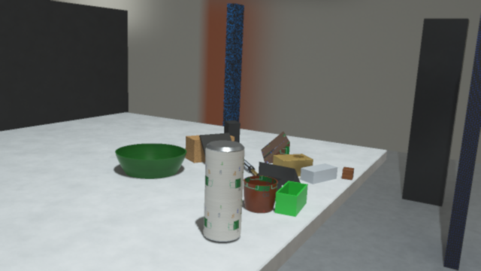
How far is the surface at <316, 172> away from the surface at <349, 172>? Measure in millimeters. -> 86 millimetres.
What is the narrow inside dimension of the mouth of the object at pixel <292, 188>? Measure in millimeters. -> 31 millimetres.
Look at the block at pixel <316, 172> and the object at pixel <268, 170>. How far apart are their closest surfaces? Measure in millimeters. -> 18 millimetres.
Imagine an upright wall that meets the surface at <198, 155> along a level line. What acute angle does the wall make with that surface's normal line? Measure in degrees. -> 90°.
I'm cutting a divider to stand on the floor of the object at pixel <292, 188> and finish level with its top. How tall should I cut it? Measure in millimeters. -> 33 millimetres.
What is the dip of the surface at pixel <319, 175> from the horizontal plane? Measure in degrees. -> 89°.
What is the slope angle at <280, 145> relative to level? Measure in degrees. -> 42°.
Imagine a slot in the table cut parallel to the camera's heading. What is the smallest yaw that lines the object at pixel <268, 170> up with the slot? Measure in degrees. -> 58°.
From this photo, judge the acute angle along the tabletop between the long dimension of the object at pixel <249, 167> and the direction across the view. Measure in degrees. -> 74°.
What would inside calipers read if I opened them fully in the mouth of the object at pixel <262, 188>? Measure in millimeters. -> 54 millimetres.
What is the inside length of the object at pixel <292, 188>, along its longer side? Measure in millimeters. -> 68 millimetres.
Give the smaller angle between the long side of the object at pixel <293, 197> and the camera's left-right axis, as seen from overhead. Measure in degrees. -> 68°.
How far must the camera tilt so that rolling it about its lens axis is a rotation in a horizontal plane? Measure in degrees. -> 79°.
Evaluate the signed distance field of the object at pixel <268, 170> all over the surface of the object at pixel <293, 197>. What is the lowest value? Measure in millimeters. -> 73 millimetres.
